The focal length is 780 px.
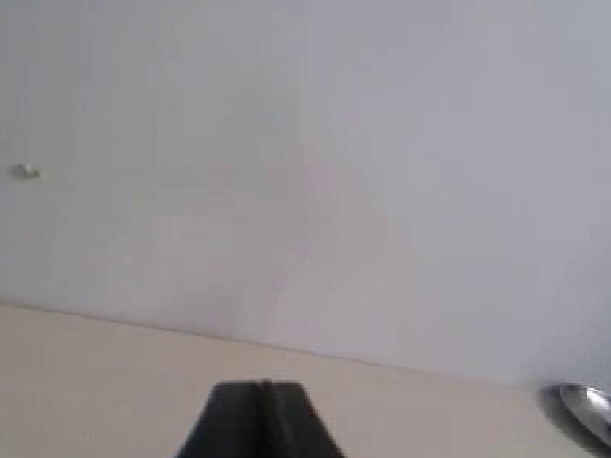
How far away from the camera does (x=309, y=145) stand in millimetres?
727

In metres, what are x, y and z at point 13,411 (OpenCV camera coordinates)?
(-0.210, 0.131, 0.554)

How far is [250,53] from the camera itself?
0.670 metres

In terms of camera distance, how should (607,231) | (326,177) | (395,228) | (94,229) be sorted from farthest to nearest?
(607,231), (395,228), (326,177), (94,229)

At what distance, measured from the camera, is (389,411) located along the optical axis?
810 millimetres

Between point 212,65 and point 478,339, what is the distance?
462 mm

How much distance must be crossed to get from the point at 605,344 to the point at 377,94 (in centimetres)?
48.1

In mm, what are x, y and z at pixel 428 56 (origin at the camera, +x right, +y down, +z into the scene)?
(113, -159, 733)

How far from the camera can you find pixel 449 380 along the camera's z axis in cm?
96.0

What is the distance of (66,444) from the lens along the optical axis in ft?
1.784

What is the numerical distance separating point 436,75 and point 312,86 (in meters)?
0.124

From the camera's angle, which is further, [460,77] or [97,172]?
[460,77]

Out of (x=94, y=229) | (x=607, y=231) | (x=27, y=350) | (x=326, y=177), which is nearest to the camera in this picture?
(x=27, y=350)

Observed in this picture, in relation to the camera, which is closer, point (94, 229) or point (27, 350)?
point (27, 350)

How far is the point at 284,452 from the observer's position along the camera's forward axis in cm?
9.3

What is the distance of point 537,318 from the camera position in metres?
0.935

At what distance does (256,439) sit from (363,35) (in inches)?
25.18

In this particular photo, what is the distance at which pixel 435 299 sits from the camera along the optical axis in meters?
0.865

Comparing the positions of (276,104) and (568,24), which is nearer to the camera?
(276,104)

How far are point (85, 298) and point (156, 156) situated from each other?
5.92 inches

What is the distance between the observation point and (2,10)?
22.86 inches

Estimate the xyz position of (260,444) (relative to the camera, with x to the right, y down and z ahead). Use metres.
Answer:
(-0.006, 0.026, 0.096)

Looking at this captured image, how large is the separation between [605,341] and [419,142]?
0.407 metres
